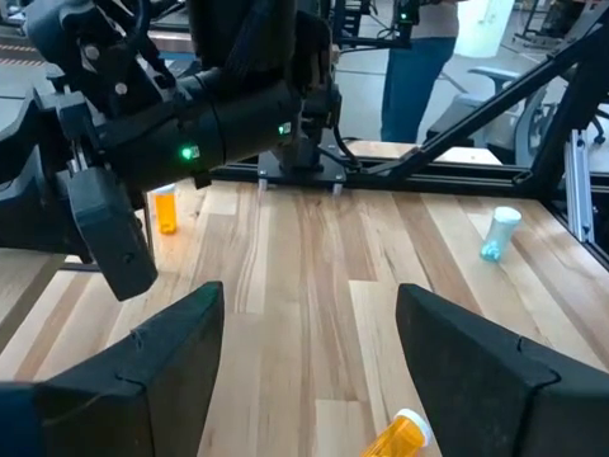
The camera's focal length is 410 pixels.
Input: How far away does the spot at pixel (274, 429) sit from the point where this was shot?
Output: 300 mm
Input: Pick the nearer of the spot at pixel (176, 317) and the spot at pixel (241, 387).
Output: the spot at pixel (176, 317)
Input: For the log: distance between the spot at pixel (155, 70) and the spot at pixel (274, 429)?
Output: 254 mm
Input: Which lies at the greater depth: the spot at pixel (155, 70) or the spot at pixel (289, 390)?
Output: the spot at pixel (289, 390)
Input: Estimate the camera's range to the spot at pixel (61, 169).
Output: 216 mm
